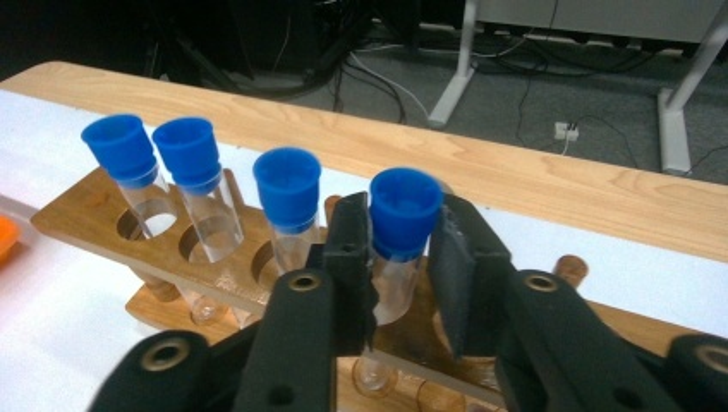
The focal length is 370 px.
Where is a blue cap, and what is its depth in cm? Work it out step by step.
Location: (406, 191)
Endpoints: (406, 169), (406, 260)
Apparent span = 260 − 169 = 91 px
Real span ≈ 1.9 cm
Distance from the camera = focal length × real span / apparent span = 370 × 1.9 / 91 = 7.7 cm
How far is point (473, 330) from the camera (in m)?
0.075
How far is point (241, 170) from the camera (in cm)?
28.7
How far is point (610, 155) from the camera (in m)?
1.207
